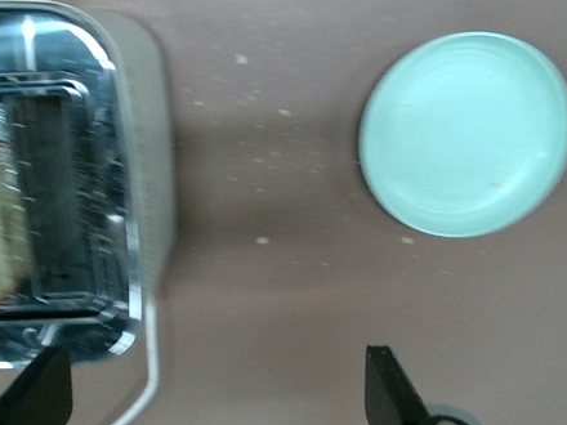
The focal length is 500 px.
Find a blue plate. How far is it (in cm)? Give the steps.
Pixel: (467, 130)
Edges: (467, 32), (467, 236)
Size in pixels = 236 - 32 = 204 px
Physical size: about 20.0 cm
Distance = focal length * physical size / size in pixels = 500 * 20.0 / 204 = 49.0 cm
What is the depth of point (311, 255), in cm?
52.6
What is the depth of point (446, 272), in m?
0.53
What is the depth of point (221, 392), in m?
0.57
